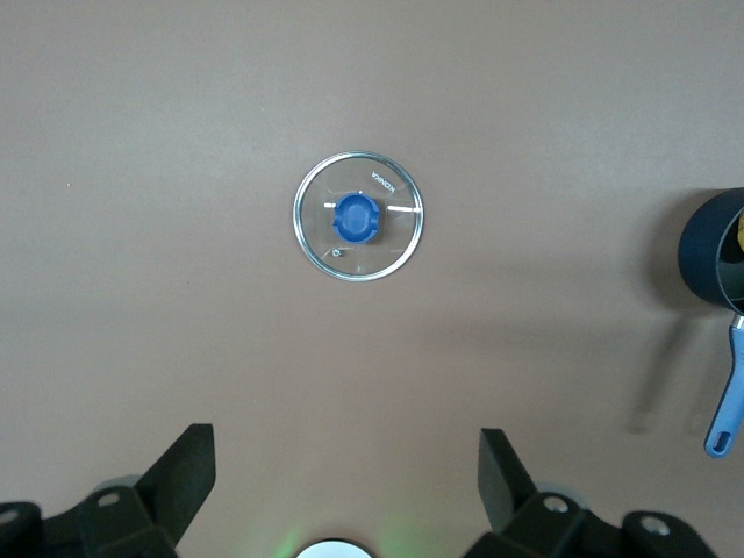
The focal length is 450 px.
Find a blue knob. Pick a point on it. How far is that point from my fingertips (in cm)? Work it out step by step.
Where the fingertips would meet: pixel (347, 454), depth ≈ 16.4 cm
Blue knob: pixel (357, 212), depth ≈ 53.9 cm
Forward = object depth − fingertip depth = 53.9 − 16.4 = 37.5 cm
Right of the fingertips ≈ -1.1 cm
Down from the fingertips ≈ -14.8 cm
Distance = √(forward² + right² + down²) = √(37.5² + (-1.1)² + (-14.8)²) = 40.3 cm
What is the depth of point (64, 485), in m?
0.684
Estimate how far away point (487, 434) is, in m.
0.144
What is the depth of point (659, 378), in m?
0.630
